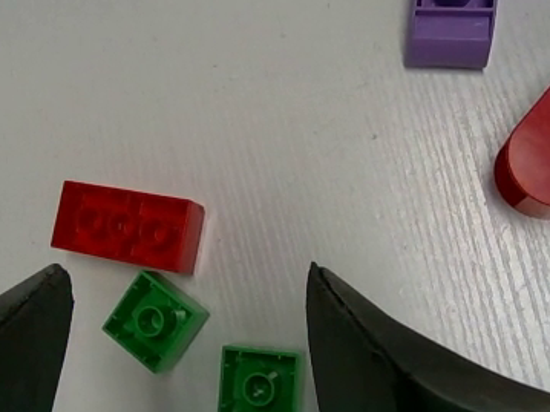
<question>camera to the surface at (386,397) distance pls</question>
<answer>8.5 cm</answer>
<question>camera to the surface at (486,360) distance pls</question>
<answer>24.5 cm</answer>
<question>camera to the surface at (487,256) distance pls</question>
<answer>25.1 cm</answer>
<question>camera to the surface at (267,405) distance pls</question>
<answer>23.8 cm</answer>
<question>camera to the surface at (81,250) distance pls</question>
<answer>26.2 cm</answer>
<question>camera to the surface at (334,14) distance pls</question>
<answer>28.0 cm</answer>
